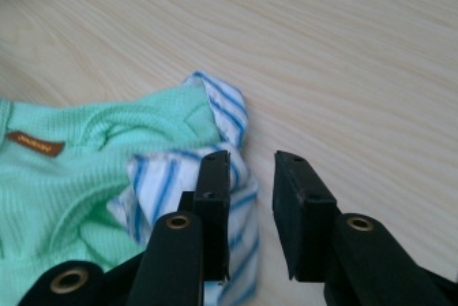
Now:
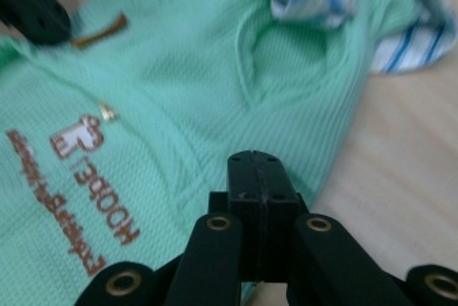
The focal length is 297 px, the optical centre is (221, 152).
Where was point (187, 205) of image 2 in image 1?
hidden
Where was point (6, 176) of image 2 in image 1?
out of view
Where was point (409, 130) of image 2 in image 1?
hidden
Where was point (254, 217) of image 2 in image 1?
on the gripper
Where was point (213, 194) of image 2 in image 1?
on the gripper
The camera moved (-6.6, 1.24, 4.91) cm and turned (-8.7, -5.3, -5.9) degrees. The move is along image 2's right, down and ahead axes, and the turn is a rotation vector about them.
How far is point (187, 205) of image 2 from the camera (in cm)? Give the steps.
Same point in image 1: hidden, so can't triangulate
Depth by eye ≈ 9.9 cm
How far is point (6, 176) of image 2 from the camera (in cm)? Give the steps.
Same point in image 1: out of view, so can't triangulate
Depth by eye ≈ 11.7 cm
